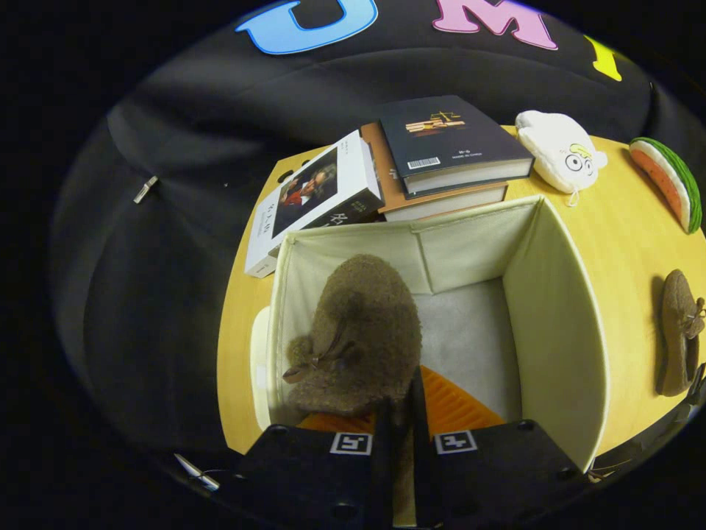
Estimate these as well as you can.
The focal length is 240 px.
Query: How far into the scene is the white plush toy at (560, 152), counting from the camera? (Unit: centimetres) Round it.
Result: 22 cm.
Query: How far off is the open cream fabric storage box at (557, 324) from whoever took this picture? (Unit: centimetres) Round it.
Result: 12 cm.
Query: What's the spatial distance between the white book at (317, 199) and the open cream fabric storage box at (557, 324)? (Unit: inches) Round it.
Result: 12 in.
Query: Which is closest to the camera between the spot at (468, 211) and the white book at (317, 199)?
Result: The spot at (468, 211).
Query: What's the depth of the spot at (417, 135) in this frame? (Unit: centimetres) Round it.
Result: 27 cm.
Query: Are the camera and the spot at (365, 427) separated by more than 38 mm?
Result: Yes.
